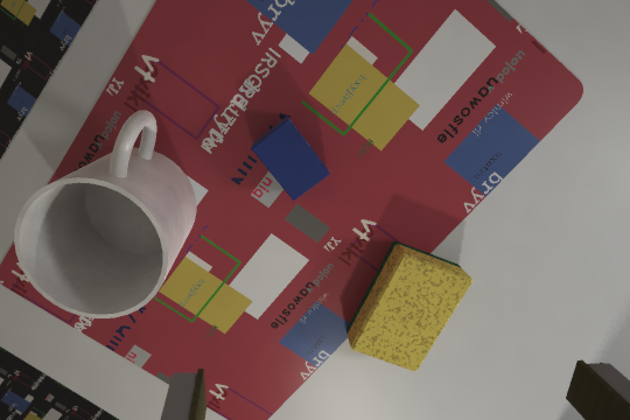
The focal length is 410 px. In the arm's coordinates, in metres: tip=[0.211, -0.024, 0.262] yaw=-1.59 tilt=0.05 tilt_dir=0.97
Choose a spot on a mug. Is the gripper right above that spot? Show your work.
Mug: at (105, 230)
Spot straight below the gripper: (316, 182)
Error right in the image ≈ -0.168 m
Error up in the image ≈ -0.045 m
Image right, in the arm's axes = (cos(yaw), sin(yaw)) = (cos(-1.59), sin(-1.59)) = (-0.019, -1.000)
Image up, in the arm's axes = (-sin(yaw), cos(yaw)) = (1.000, -0.019)
Move = error right × image right + error up × image up = -0.168 × (-0.019, -1.000) + (-0.045) × (1.000, -0.019) = (-0.042, 0.169) m
Goal = tip + move = (0.211, -0.024) + (-0.042, 0.169) = (0.169, 0.145) m
Distance to move = √((-0.042)² + 0.169²) = 0.174 m
Lined up (within 0.02 m)? 0.174 ≥ 0.02, so no
